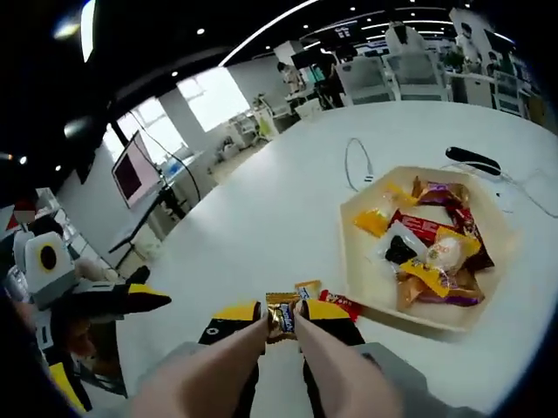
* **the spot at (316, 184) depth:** 13.2 inches.
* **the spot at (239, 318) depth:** 3.1 inches.
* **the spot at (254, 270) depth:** 9.6 inches.
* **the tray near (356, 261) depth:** 6.8 inches.
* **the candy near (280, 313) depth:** 4.4 inches.
